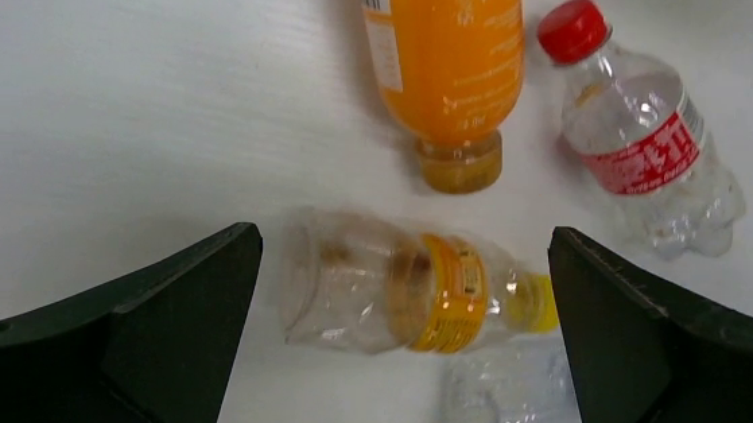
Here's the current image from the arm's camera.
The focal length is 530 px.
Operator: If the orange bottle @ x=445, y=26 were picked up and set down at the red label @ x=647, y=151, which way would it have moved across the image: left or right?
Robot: Right
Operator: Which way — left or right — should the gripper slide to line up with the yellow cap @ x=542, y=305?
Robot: Right
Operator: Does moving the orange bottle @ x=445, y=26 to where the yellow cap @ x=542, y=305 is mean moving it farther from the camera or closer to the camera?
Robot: Farther
